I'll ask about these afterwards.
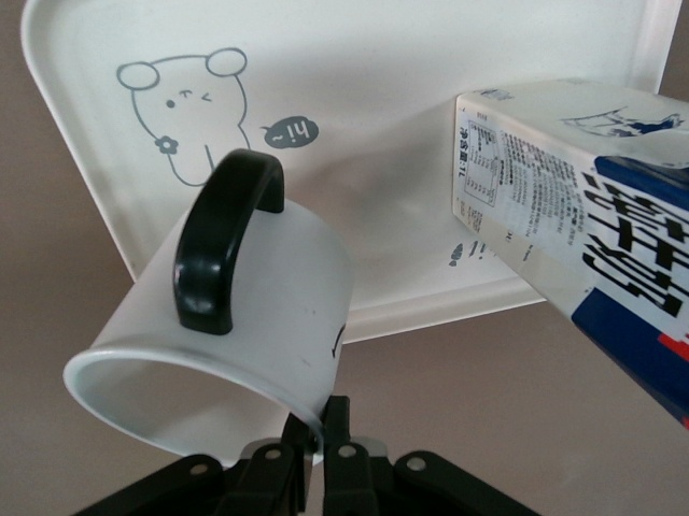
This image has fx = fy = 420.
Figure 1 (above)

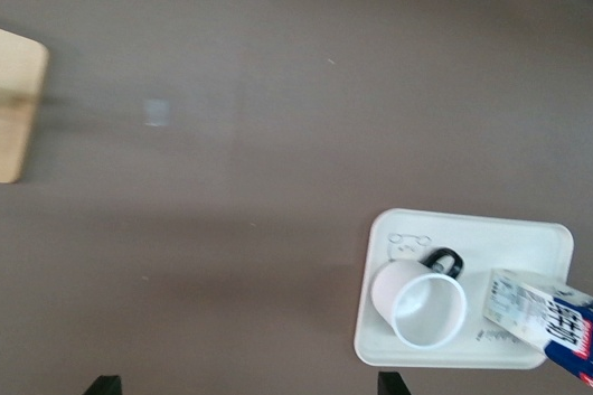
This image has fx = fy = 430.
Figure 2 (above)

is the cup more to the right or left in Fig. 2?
Right
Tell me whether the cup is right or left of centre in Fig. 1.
Left
